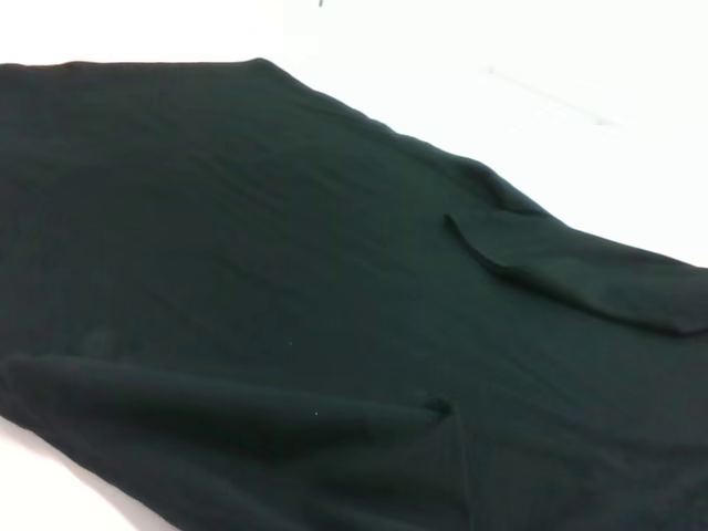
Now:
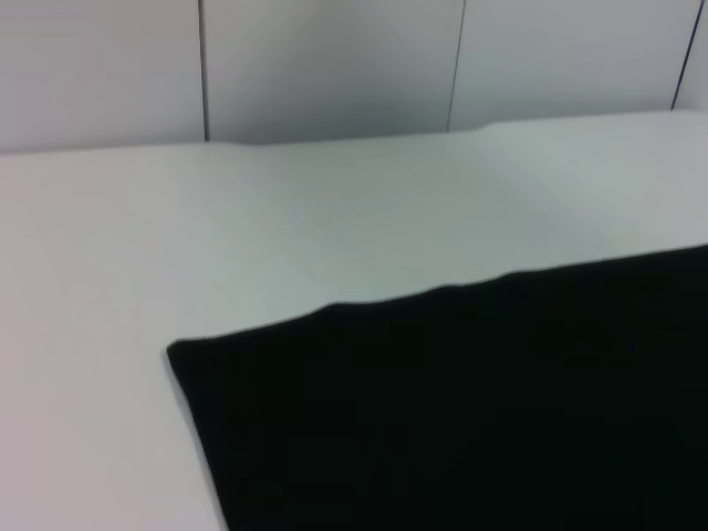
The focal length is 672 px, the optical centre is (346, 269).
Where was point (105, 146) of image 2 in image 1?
out of view
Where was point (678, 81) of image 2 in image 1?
out of view
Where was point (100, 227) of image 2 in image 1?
out of view
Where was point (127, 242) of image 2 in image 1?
out of view
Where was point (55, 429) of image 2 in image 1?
out of view
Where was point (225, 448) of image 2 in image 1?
out of view
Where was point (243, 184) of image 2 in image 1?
out of view
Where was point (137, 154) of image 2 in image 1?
out of view
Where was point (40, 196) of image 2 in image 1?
out of view
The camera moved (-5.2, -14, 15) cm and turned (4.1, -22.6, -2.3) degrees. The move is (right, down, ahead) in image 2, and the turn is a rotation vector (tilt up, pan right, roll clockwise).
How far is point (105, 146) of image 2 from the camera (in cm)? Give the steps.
In image 1: out of view, so can't triangulate
Estimated depth ≈ 80.8 cm
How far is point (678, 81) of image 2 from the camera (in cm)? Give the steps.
In image 1: out of view, so can't triangulate
Estimated depth ≈ 107.5 cm
